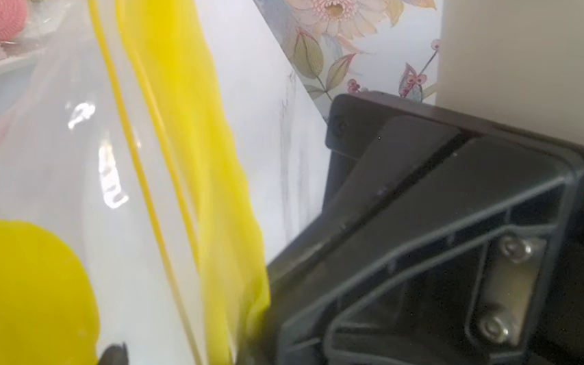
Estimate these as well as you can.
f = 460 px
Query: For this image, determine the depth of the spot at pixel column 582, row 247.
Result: 0.133m.
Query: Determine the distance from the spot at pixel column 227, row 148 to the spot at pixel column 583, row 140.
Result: 0.094m.
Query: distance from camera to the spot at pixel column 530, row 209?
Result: 0.123m.
